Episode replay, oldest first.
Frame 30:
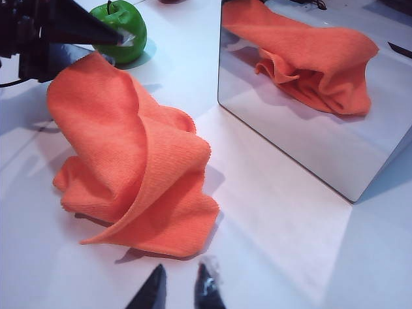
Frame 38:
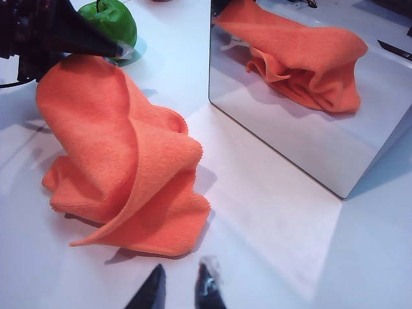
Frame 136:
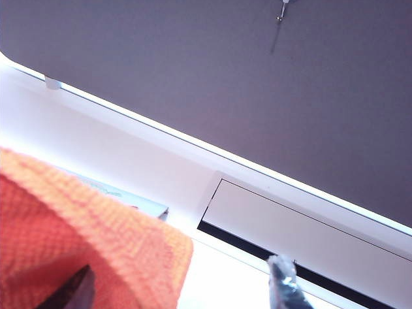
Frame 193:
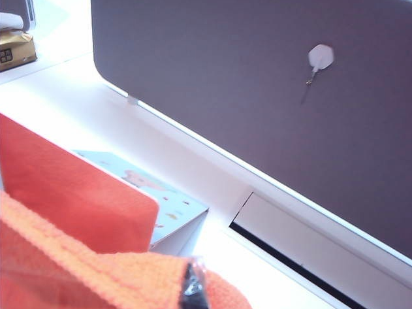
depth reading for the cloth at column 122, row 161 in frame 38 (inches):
10
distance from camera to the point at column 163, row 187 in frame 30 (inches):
9
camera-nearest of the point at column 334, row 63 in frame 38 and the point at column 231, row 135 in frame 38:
point at column 334, row 63 in frame 38
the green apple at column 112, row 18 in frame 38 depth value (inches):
15
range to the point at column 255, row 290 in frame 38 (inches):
10
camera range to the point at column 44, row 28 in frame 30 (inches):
11
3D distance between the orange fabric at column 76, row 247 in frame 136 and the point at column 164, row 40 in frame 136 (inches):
13
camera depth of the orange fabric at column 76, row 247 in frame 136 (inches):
4
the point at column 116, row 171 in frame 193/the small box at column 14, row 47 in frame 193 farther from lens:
small box at column 14, row 47 in frame 193
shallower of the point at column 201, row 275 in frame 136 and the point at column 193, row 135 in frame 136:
point at column 201, row 275 in frame 136
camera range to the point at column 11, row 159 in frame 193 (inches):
10
